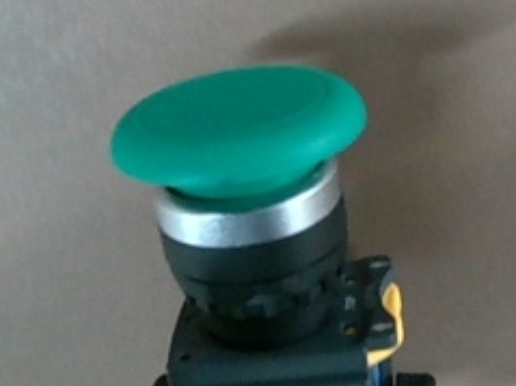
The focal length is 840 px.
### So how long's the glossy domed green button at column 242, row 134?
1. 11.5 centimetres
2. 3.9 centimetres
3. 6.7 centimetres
2.

